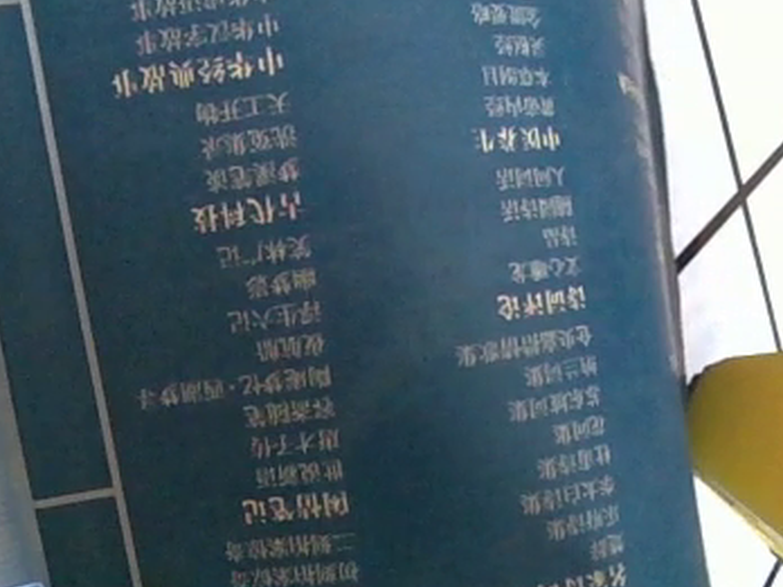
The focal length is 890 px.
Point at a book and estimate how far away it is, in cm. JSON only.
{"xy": [302, 84], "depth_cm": 8.2}
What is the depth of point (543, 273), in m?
0.088
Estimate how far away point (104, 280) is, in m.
0.087
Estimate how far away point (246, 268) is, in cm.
8.4
